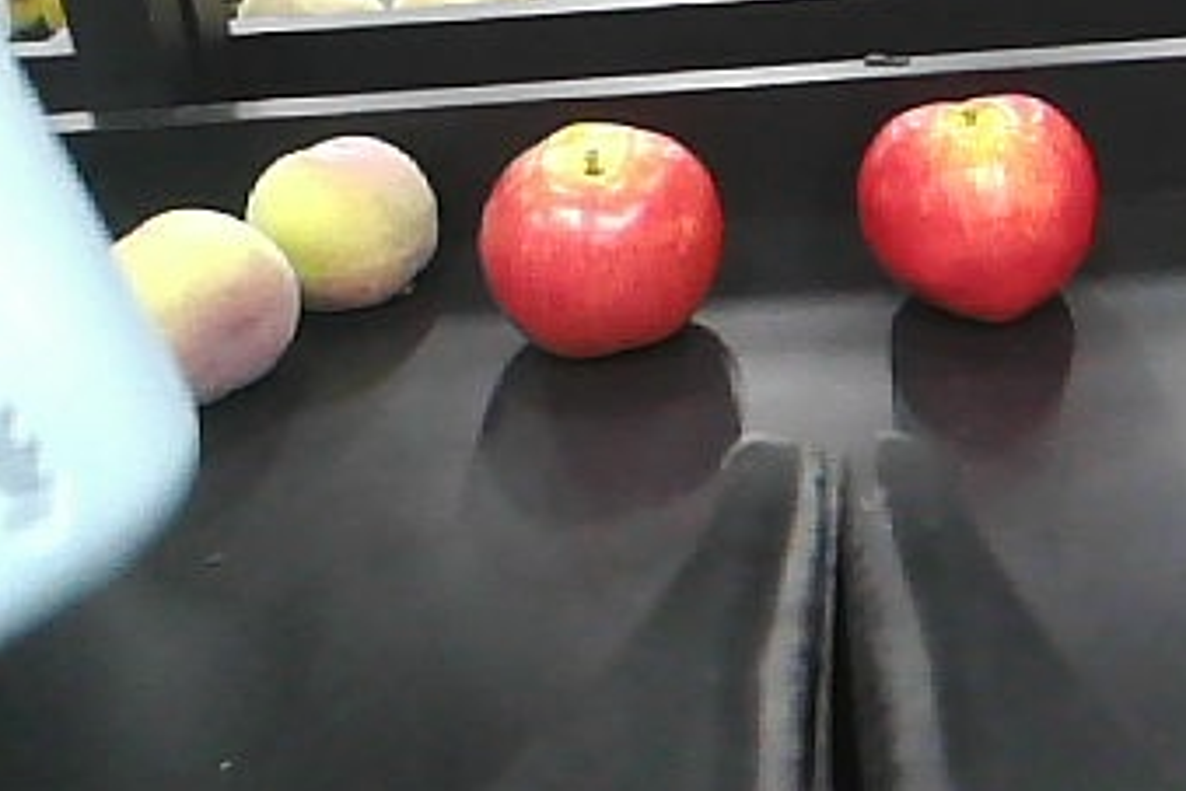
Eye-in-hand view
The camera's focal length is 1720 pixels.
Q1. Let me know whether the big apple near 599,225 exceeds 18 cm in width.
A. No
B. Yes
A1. A

